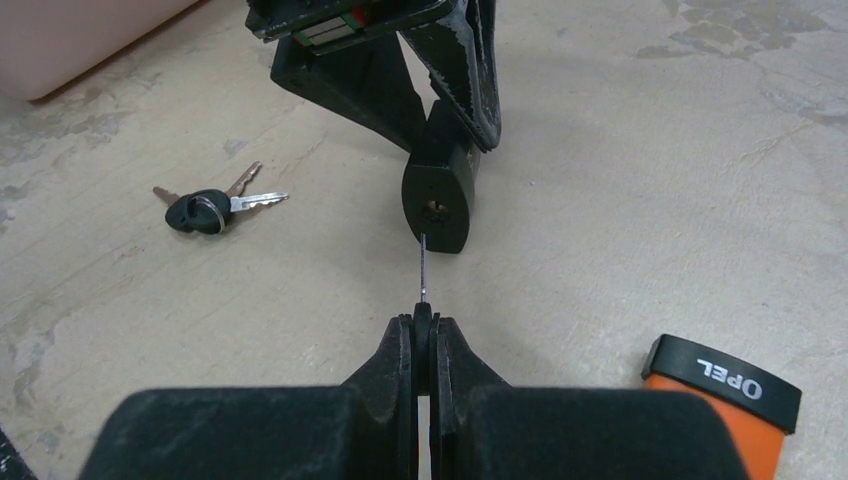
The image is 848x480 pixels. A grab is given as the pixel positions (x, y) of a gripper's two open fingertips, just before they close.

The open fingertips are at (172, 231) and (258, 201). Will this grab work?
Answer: No

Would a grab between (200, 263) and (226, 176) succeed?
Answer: Yes

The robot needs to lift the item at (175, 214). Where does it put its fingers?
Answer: [[210, 248], [224, 186]]

